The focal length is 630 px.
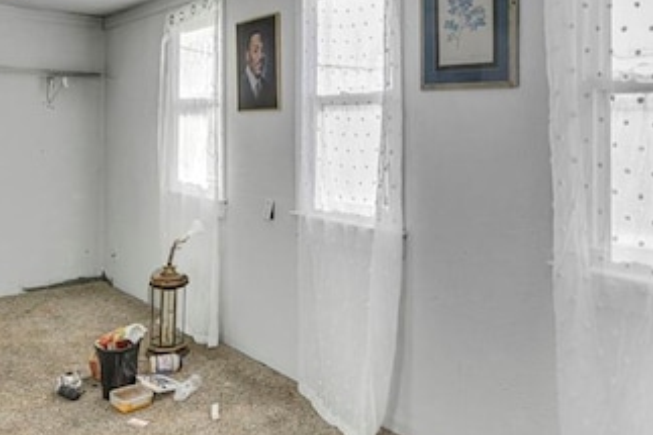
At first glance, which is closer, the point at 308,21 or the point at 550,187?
the point at 550,187

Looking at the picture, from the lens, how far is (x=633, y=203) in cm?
200

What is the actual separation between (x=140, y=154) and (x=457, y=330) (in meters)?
3.32

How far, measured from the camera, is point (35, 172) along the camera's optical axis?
5.36 metres

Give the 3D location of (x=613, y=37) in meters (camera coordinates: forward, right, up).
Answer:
(1.96, 0.94, 0.59)

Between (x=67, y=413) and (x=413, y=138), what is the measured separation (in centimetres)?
215

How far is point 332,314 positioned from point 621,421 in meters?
1.46

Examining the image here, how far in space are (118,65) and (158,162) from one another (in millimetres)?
1215

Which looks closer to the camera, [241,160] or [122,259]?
[241,160]

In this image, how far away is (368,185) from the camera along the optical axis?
3.05 m

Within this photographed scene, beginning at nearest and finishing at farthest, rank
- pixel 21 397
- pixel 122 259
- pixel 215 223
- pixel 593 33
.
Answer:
1. pixel 593 33
2. pixel 21 397
3. pixel 215 223
4. pixel 122 259

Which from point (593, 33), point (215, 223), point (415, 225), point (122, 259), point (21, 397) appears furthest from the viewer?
point (122, 259)

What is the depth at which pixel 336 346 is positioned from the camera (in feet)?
10.3

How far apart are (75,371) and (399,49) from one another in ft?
8.45

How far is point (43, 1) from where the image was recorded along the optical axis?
472cm

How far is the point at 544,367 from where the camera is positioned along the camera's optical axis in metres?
2.33

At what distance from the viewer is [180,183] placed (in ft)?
14.8

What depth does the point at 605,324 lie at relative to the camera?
6.89 feet

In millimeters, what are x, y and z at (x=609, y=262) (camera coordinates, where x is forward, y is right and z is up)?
(2078, 937, -142)

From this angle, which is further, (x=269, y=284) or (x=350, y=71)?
(x=269, y=284)

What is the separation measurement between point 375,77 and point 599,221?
128 cm

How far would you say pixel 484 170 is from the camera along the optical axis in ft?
8.09

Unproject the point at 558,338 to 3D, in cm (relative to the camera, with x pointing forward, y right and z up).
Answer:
(218, 79, -40)
